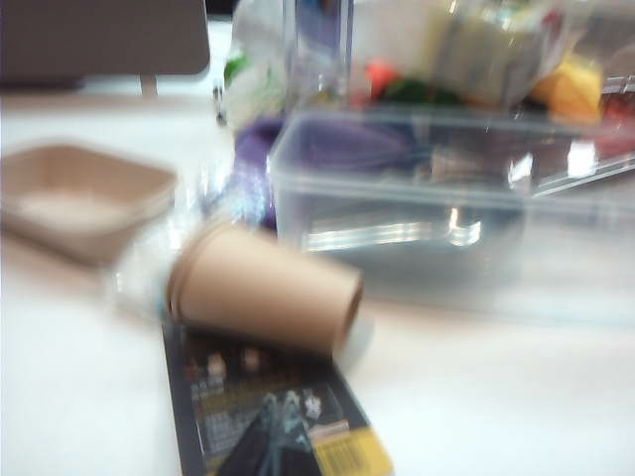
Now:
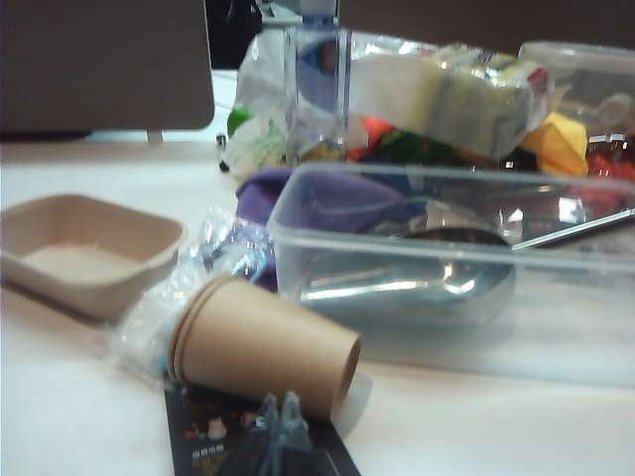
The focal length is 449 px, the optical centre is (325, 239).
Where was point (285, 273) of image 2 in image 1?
[285, 218]
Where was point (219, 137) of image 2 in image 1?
[217, 90]
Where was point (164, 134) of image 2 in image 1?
[158, 87]
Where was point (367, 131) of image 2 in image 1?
[370, 81]
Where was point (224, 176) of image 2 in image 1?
[222, 129]
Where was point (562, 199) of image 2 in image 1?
[572, 148]
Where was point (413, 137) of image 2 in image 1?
[419, 87]
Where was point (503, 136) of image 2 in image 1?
[514, 81]
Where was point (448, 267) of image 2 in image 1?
[455, 213]
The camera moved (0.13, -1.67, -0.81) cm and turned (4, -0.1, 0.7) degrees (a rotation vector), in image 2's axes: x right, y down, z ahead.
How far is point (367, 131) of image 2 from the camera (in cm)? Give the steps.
Match in image 1: (370, 81)
Lens distortion: small
Corrected for the turn = (370, 81) rotated by (-4, 0.1, -0.7) degrees = (368, 115)
Disparity in y = 115 - 131 = -16 px
Pixels from centre = 115 - 239 = -124 px
Depth = (focal length * move down - pixels from centre * move ahead) / disparity = (449 * (-1.67) - (-124) * (-0.81)) / (-16) = (-749.83 - 100.44) / (-16) = -850.27 / (-16) = 53.1 cm
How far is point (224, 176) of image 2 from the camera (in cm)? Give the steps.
Match in image 1: (222, 129)
Lens distortion: small
Corrected for the turn = (222, 129) rotated by (-4, 0.1, -0.7) degrees = (223, 163)
Disparity in y = 163 - 176 = -13 px
Pixels from centre = 163 - 239 = -76 px
Depth = (focal length * move down - pixels from centre * move ahead) / disparity = (449 * (-1.67) - (-76) * (-0.81)) / (-13) = (-749.83 - 61.56) / (-13) = -811.39 / (-13) = 62.4 cm
